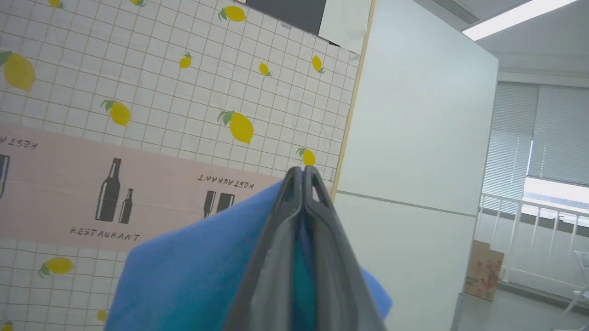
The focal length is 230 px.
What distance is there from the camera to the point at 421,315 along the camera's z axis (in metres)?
1.183

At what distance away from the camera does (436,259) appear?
120.3cm

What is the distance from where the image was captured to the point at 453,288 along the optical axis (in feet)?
4.086

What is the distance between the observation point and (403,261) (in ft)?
3.549

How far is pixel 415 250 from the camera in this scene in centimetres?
110.3

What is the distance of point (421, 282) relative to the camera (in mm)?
1163
